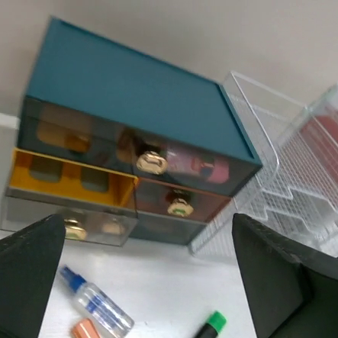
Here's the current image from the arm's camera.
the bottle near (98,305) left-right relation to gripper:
left
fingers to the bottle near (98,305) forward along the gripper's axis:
52mm
